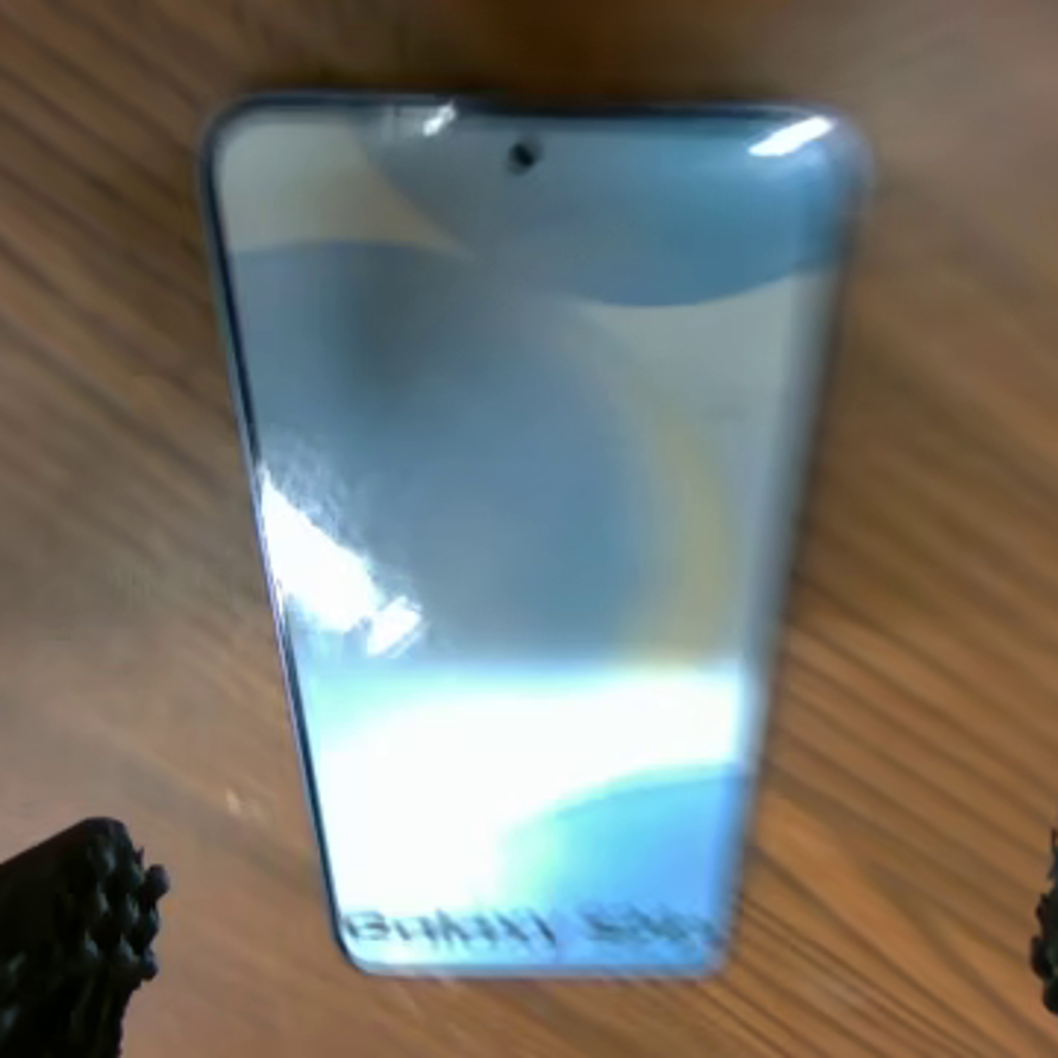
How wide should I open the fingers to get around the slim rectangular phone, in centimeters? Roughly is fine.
8 centimetres.
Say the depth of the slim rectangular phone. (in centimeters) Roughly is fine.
12 centimetres.
